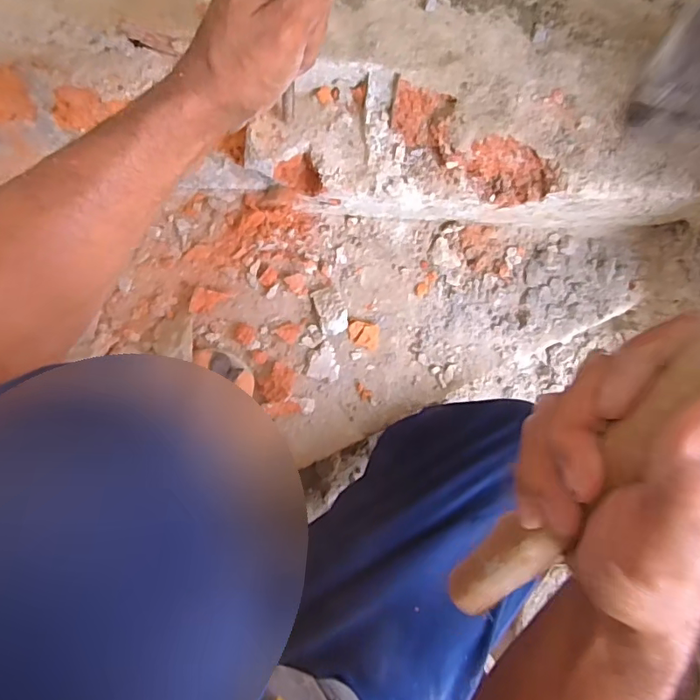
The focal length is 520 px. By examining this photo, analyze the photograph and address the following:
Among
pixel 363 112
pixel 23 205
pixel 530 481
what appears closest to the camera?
pixel 530 481

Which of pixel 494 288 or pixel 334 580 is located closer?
pixel 334 580

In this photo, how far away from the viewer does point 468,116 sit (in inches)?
18.47

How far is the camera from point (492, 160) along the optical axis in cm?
49.9

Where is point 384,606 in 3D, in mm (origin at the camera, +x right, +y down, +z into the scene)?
(31, 219, 453)

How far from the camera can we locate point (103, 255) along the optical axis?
12.16 inches

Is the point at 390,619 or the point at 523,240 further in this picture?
the point at 523,240

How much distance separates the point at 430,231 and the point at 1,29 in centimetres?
44.9

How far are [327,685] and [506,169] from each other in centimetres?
49.5

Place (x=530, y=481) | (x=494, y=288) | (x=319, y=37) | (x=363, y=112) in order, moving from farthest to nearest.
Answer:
(x=494, y=288) → (x=363, y=112) → (x=319, y=37) → (x=530, y=481)

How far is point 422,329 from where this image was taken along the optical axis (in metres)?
0.622

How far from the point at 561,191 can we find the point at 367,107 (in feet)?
0.675

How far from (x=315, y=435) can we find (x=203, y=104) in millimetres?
380

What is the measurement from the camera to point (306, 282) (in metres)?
0.602

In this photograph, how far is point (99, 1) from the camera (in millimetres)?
440

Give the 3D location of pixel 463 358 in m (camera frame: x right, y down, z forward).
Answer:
(0.138, 0.010, 0.626)

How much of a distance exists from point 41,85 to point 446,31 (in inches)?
15.13

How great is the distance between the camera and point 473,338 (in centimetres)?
62.9

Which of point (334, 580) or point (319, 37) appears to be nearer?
point (319, 37)

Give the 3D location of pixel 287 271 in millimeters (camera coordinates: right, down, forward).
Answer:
(-72, -91, 602)

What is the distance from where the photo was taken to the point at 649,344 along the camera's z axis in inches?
6.91

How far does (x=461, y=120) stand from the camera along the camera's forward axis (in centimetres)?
47.3

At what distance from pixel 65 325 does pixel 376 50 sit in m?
0.358
